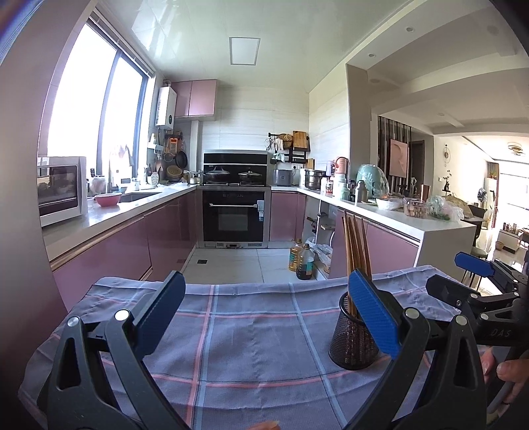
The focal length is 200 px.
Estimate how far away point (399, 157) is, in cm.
312.5
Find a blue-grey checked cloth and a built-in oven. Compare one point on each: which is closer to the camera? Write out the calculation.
Blue-grey checked cloth: pixel (241, 356), depth ~ 23.9 cm
Built-in oven: pixel (235, 214), depth ~ 240.9 cm
Compare the depths: 23.9 < 240.9
Answer: blue-grey checked cloth
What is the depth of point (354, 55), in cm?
138.4
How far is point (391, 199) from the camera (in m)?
1.068
